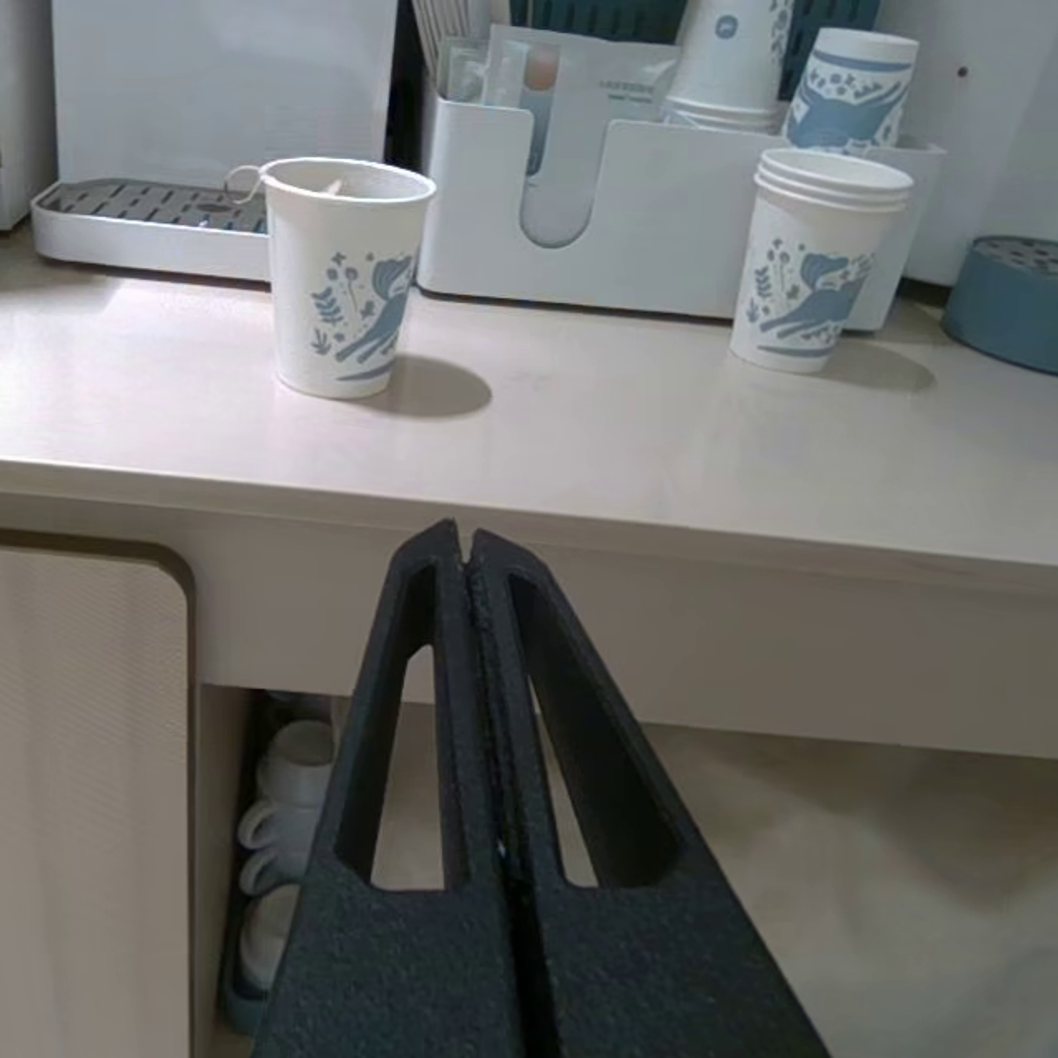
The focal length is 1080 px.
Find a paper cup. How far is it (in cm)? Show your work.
Pixel: (815, 234)
Opposite edges: (747, 253), (869, 272)
Apparent span = √((869 − 747)² + (272 − 253)²) = 123 px
True span ≈ 6.0 cm
Distance = focal length × true span ÷ apparent span = 1080 × 6.0 ÷ 123 = 52.7 cm
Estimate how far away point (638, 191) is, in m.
0.582
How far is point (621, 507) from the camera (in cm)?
42.6
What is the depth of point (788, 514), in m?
0.436
